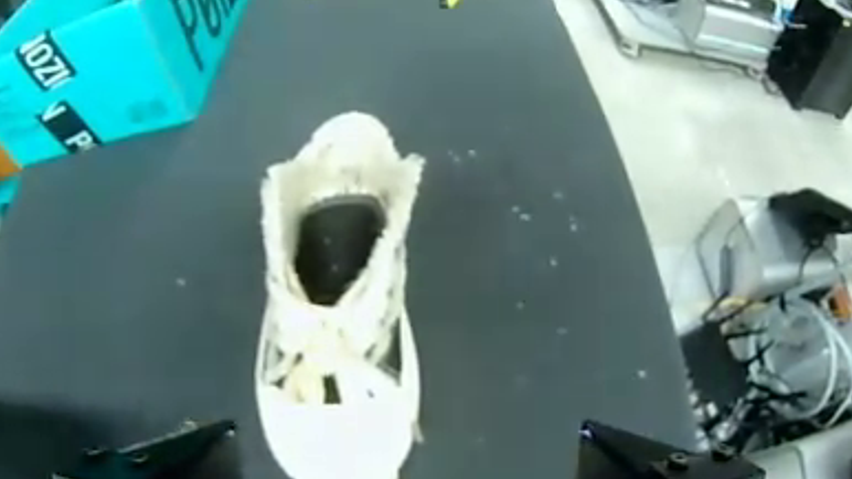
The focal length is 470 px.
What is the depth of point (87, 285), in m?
0.343
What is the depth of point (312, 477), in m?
0.236
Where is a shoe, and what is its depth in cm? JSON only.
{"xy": [336, 356], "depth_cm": 23.0}
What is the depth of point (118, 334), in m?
0.318
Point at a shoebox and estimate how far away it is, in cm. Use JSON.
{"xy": [111, 56], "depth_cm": 33.5}
